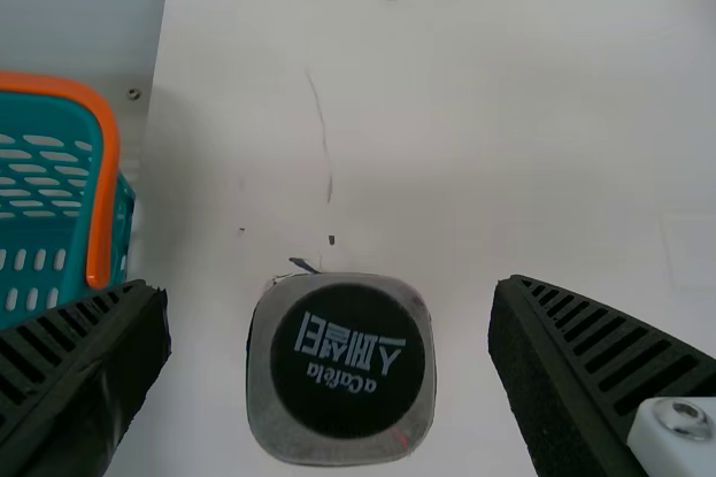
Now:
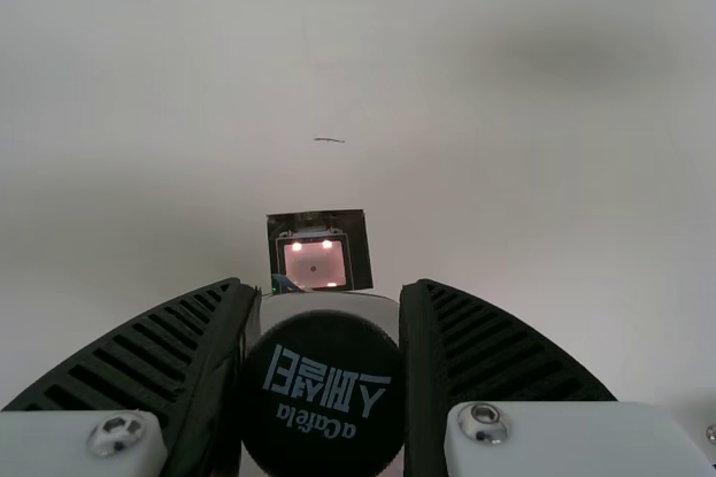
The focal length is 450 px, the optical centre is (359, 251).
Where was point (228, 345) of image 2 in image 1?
on the gripper
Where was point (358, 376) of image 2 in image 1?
moved
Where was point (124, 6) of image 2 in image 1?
[479, 203]
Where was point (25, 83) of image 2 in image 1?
hidden
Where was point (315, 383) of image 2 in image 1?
moved
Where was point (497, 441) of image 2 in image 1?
on the gripper
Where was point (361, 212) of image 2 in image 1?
out of view
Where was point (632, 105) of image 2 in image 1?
out of view
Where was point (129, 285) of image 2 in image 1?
out of view
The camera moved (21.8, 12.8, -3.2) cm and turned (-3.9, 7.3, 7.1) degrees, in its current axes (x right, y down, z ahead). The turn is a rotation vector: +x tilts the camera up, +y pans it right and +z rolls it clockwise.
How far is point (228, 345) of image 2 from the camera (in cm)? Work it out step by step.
Match in image 1: it moves with the camera, so can't triangulate
Depth ≈ 9.7 cm
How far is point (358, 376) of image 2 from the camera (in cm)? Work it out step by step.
Match in image 1: it moved, so can't triangulate
Depth ≈ 10.0 cm
